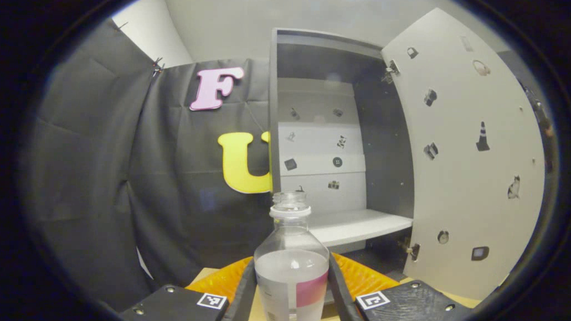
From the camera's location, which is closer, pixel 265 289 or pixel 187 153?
pixel 265 289

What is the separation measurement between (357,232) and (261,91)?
0.882 meters

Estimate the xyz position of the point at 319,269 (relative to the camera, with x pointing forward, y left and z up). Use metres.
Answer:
(0.102, -0.024, -0.088)

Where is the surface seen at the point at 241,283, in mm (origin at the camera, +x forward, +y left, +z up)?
(86, 30, -90)

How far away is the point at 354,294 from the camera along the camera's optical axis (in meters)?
0.066

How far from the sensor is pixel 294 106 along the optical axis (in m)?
0.678

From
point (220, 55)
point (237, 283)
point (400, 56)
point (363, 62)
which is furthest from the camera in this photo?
point (220, 55)

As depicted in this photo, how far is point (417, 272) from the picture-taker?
28.1 cm

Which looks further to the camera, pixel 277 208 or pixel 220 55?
pixel 220 55

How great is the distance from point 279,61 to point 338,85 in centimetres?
32.7

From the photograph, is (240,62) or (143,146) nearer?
(143,146)

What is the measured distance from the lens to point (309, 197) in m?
0.619

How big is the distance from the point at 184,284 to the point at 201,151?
0.813m

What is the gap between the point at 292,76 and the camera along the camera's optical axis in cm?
66.7

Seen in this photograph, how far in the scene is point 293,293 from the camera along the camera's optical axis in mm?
94

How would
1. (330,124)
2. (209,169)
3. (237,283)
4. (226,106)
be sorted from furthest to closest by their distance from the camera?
(226,106)
(209,169)
(330,124)
(237,283)

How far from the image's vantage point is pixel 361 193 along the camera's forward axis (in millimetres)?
636

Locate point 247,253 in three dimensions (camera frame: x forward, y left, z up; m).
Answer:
(0.702, 0.180, -0.488)

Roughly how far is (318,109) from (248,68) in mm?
594

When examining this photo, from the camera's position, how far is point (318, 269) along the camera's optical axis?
102 mm

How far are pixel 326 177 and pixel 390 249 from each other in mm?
382

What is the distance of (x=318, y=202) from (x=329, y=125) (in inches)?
13.55

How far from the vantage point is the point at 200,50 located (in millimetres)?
1808
